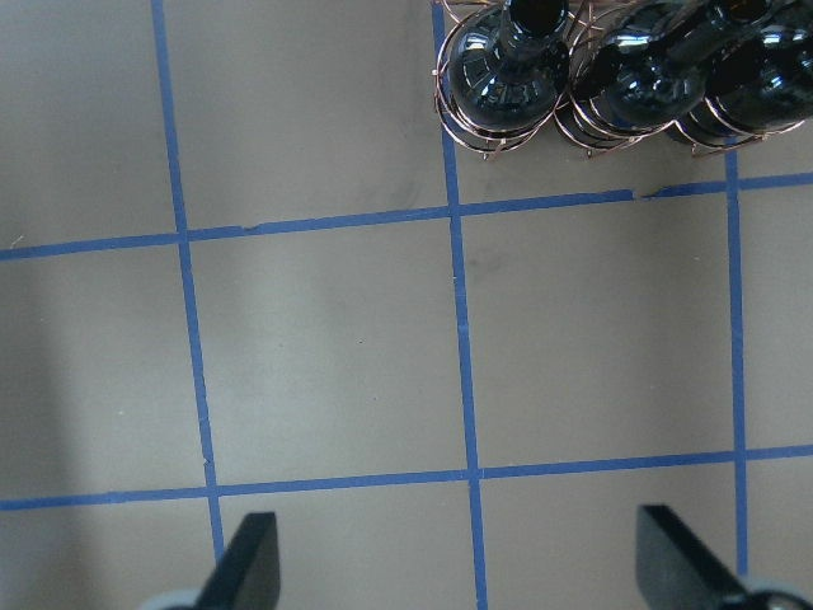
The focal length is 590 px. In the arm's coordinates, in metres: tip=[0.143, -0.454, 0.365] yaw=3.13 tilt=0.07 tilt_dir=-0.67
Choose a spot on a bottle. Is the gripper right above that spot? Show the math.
Bottle: at (510, 64)
Spot straight below the gripper: (448, 350)
Offset right in the picture ≈ 0.037 m
Offset up in the picture ≈ 0.186 m
Picture right, in the arm's axes = (cos(yaw), sin(yaw)) = (cos(3.13), sin(3.13)) = (-1.000, 0.012)
Picture up, in the arm's axes = (-sin(yaw), cos(yaw)) = (-0.012, -1.000)
Move = offset right × picture right + offset up × picture up = 0.037 × (-1.000, 0.012) + 0.186 × (-0.012, -1.000) = (-0.039, -0.186) m
New position = tip + move = (0.143, -0.454) + (-0.039, -0.186) = (0.104, -0.640) m
Distance to move = √((-0.039)² + (-0.186)²) = 0.190 m
Lined up (within 0.02 m)? 0.190 ≥ 0.02, so no
